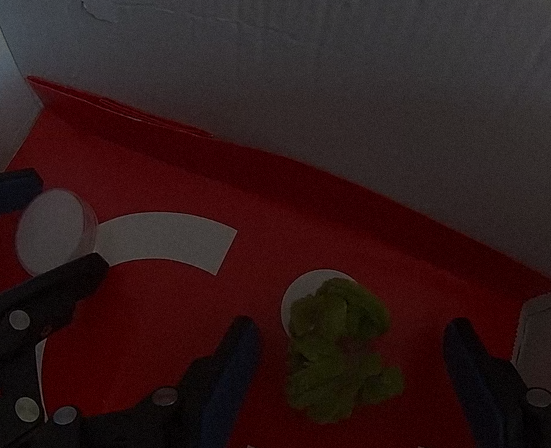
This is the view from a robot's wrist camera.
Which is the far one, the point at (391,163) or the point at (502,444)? The point at (391,163)
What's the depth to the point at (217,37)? 4.7 in
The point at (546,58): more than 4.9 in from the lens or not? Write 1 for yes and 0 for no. 0
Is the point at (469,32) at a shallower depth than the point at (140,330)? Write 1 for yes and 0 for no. 1
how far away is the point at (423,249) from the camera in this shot 5.6 in
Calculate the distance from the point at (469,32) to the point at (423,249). 3.6 in
